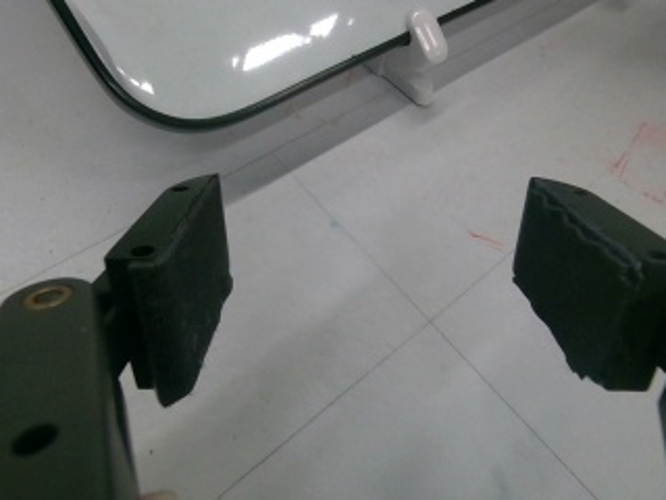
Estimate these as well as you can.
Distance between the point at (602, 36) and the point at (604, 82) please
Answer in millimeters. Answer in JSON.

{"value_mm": 41}

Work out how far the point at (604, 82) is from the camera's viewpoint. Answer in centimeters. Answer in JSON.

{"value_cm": 22.2}

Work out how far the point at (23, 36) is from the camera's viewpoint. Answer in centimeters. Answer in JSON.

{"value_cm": 21.2}

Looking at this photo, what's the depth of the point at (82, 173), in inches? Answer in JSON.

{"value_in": 6.9}

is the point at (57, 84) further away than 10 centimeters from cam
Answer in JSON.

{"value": true}

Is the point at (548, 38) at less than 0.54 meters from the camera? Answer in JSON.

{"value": true}

